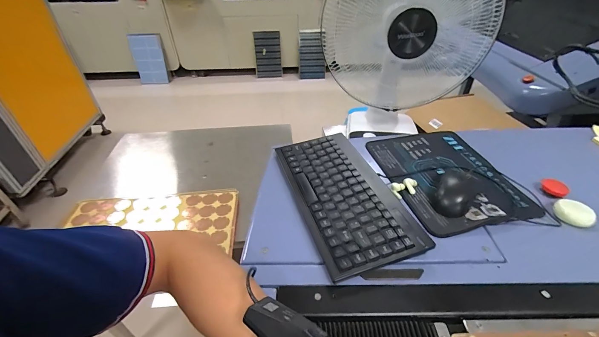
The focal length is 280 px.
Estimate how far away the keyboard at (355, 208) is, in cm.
46.8
